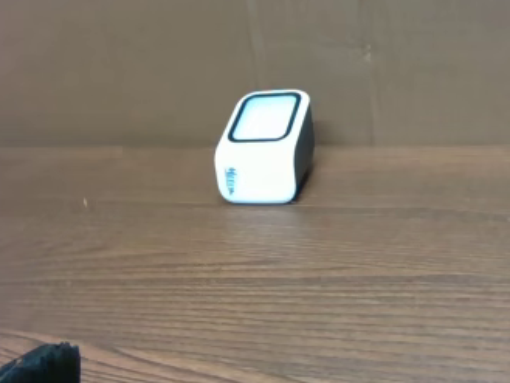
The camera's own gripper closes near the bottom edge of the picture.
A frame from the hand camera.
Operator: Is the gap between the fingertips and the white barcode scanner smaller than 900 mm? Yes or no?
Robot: Yes.
